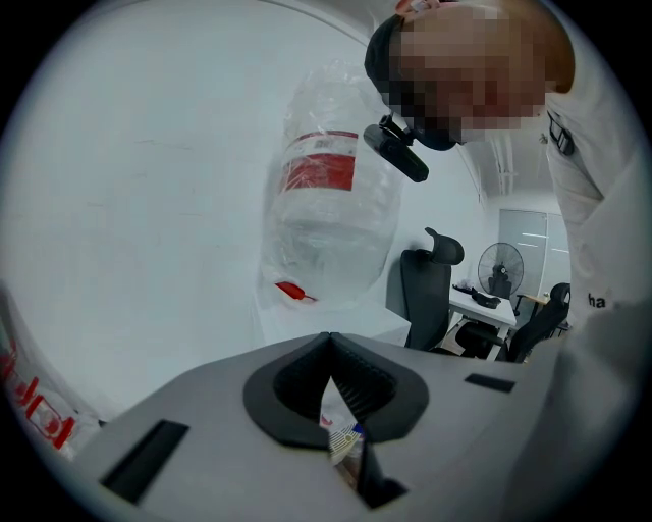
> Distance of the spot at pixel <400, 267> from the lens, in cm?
About 60.3 centimeters
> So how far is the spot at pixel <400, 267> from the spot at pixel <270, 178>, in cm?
About 57.1 centimeters
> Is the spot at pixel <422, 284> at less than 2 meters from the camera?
Yep
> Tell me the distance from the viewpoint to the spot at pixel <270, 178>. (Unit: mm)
About 353 millimeters
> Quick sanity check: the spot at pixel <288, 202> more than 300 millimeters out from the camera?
Nope
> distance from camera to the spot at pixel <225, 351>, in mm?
About 350 millimeters
